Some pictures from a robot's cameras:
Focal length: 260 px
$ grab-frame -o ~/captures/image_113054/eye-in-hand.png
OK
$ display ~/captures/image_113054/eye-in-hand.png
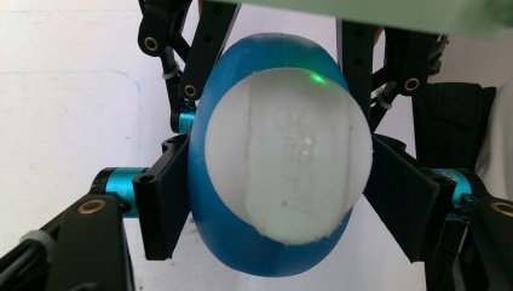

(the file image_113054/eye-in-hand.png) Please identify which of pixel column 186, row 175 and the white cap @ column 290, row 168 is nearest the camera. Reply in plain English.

The white cap @ column 290, row 168 is in front.

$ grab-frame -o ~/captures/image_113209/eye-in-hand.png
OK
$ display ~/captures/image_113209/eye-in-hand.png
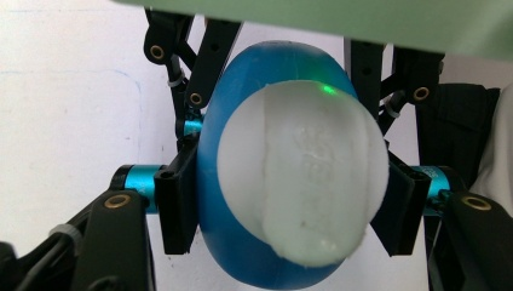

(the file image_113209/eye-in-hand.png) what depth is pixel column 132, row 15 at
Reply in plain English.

Pixel column 132, row 15 sits about 29.5 cm away.

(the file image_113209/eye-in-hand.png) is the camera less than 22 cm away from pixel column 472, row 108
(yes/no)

No

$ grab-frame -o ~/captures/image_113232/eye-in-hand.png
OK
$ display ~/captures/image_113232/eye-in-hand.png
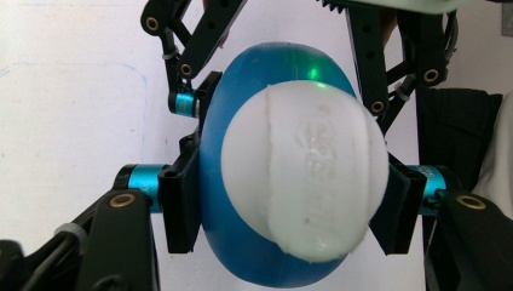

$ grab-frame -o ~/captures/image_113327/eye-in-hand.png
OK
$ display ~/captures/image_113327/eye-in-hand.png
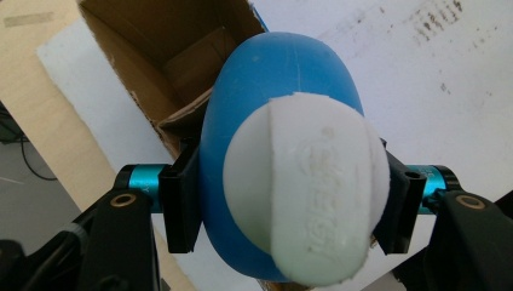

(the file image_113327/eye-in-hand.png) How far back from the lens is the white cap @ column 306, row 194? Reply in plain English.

I'd say 5.4 cm.

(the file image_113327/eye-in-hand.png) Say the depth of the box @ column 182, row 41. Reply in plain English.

It's roughly 30.7 cm from the lens.

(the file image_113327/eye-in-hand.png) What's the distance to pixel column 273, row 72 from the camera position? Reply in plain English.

Around 8.3 cm.

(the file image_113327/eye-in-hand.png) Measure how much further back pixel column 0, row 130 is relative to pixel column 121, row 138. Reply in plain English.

About 71.5 cm further away.

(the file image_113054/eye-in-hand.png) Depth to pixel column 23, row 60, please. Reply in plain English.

I'd say 29.2 cm.

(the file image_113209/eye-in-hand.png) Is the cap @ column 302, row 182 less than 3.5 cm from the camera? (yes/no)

No

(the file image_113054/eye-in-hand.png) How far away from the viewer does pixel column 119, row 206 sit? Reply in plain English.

I'd estimate 6.5 cm.

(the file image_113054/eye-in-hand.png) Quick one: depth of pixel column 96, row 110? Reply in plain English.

The depth is 28.7 cm.

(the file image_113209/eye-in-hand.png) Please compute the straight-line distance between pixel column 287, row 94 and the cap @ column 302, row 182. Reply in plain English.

Roughly 2.1 cm in a straight line.

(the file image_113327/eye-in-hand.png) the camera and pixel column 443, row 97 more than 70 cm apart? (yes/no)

No

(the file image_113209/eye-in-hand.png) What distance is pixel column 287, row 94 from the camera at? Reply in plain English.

I'd estimate 6.2 cm.

